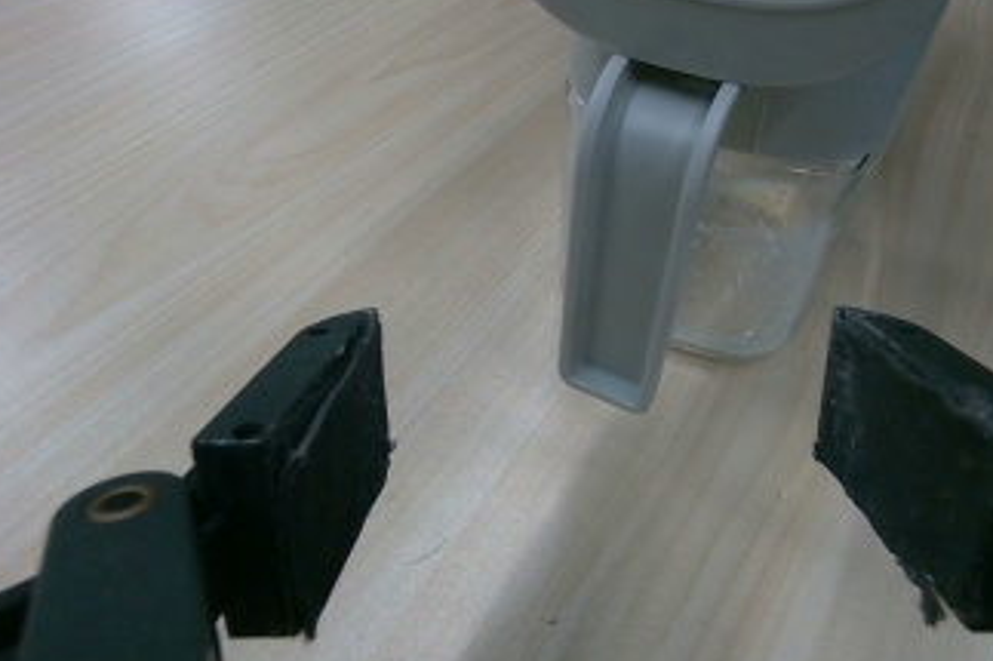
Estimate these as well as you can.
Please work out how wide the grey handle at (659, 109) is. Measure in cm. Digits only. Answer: 2.1
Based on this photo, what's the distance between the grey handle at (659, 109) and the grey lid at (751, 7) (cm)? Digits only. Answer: 2.1
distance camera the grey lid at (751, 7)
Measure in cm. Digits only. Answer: 9.7
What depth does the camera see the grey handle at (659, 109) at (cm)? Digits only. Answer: 11.1
